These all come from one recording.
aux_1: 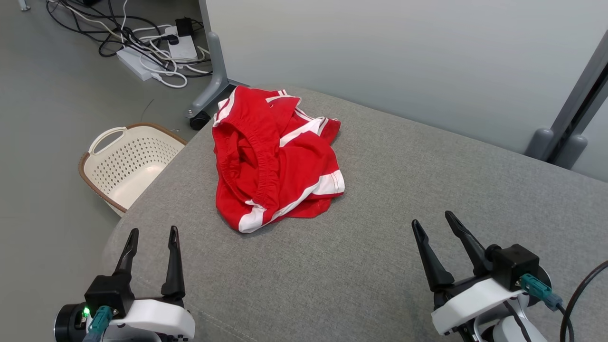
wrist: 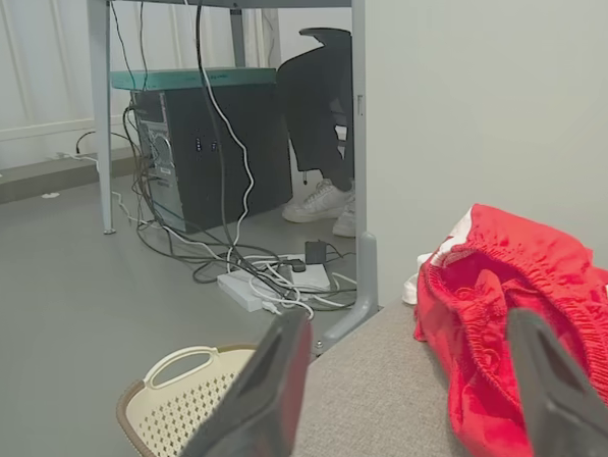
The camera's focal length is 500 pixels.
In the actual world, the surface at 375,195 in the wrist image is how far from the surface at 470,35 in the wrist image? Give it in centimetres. approx. 33.1 cm
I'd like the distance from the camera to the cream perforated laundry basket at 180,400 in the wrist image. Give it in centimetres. approx. 78.4 cm
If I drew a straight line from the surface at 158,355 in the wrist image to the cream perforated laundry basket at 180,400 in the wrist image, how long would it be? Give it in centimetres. approx. 37.0 cm
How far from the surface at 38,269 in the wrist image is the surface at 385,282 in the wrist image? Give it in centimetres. approx. 107.6 cm
